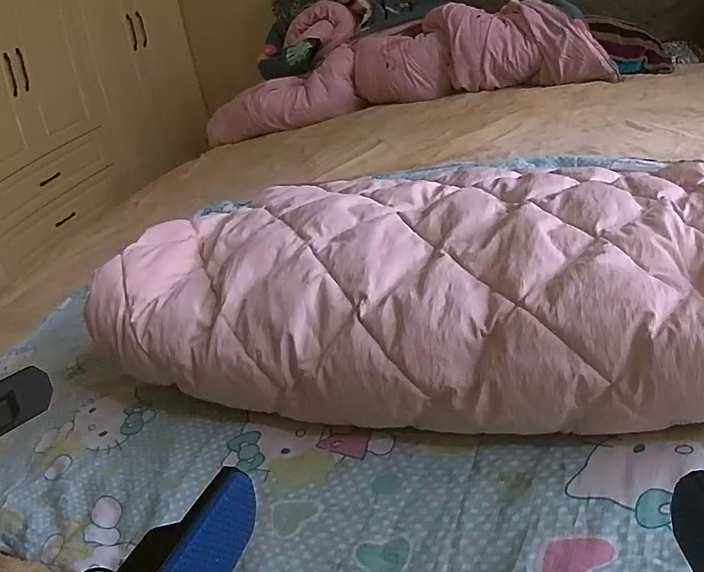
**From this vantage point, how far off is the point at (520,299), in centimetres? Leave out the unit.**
26.7

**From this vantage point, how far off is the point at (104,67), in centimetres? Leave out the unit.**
222.6

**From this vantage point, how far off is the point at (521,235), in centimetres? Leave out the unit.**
30.5

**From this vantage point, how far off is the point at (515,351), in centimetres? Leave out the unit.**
25.4

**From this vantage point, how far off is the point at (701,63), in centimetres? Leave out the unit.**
133.9

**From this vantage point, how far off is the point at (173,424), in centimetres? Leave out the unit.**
39.9

